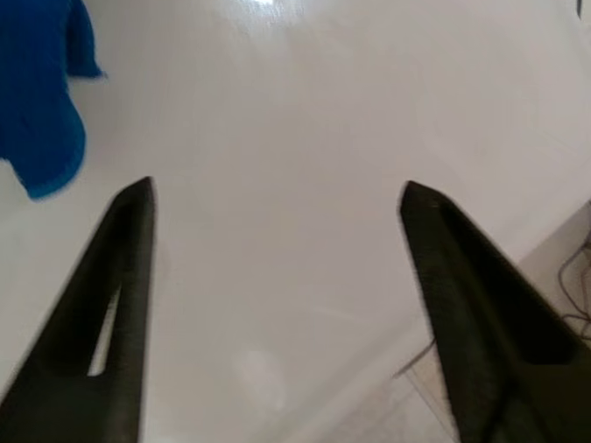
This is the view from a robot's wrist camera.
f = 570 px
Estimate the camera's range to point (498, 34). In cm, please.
26.4
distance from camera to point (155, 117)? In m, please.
0.221
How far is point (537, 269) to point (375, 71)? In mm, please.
1184
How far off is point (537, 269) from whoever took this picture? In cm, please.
130.7
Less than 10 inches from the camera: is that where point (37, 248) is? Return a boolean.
True
